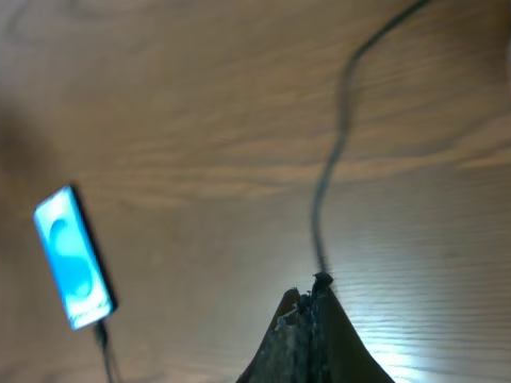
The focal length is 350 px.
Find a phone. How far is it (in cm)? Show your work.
Location: (81, 280)
Edges: (50, 195), (96, 321)
Apparent span = √((96 - 50)² + (321 - 195)²) = 134 px
Actual span ≈ 15.8 cm
Distance from the camera = focal length × actual span / apparent span = 350 × 15.8 / 134 = 41.3 cm
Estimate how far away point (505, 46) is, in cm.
25.0
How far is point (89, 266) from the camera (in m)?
0.39
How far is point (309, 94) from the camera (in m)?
0.30
